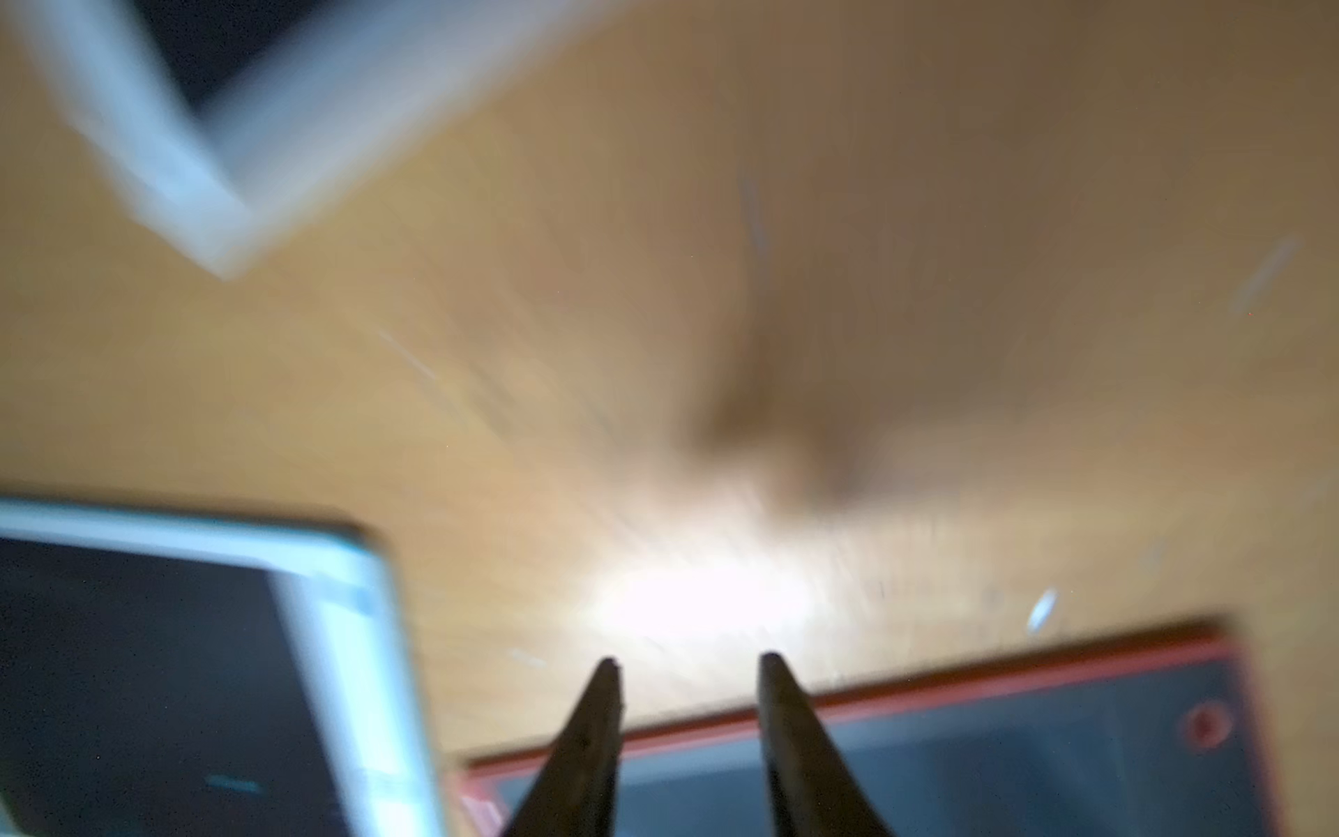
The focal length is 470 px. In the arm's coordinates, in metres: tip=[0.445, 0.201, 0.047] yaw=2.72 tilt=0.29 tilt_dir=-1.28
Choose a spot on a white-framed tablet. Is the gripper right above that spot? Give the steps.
White-framed tablet: at (206, 684)
Going straight down, the gripper lands at: (694, 589)
Gap right in the picture ≈ -0.183 m
Gap up in the picture ≈ -0.062 m
Picture right, in the arm's axes = (cos(yaw), sin(yaw)) = (cos(2.72), sin(2.72)) = (-0.912, 0.409)
Picture up, in the arm's axes = (-sin(yaw), cos(yaw)) = (-0.409, -0.912)
Move = gap right × picture right + gap up × picture up = -0.183 × (-0.912, 0.409) + (-0.062) × (-0.409, -0.912) = (0.192, -0.018) m
Goal = tip + move = (0.445, 0.201) + (0.192, -0.018) = (0.637, 0.183) m
Distance to move = √(0.192² + (-0.018)²) = 0.193 m
Lined up (within 0.02 m)? 0.193 ≥ 0.02, so no
